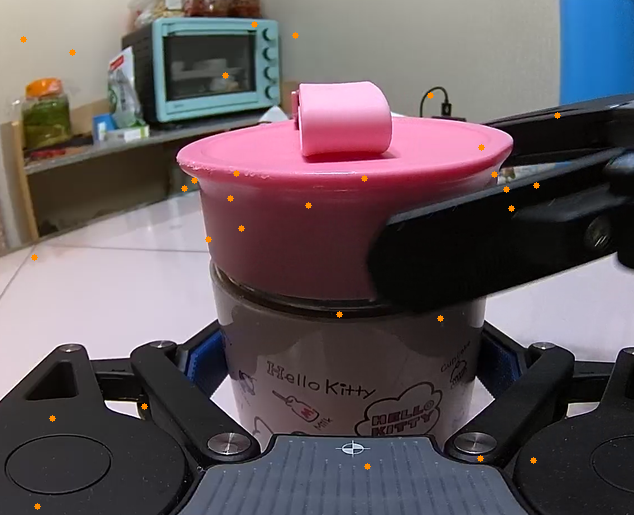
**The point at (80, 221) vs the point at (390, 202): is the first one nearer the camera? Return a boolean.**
False

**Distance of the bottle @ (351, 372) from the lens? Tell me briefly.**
About 8.7 cm.

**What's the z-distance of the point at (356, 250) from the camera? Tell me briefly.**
7.5 cm, roughly.

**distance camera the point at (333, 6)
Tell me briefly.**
Roughly 104.8 cm.

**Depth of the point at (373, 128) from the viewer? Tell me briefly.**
Depth: 7.9 cm.

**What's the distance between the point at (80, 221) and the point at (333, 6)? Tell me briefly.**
My estimate is 96.4 cm.

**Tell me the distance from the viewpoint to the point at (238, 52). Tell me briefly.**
Looks like 113.7 cm.

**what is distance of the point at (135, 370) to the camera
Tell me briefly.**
That's 8.7 cm.

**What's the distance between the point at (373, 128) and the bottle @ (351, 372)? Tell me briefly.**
I'd say 5.1 cm.

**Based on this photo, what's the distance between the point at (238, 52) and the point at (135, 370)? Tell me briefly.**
That's roughly 124.5 cm.

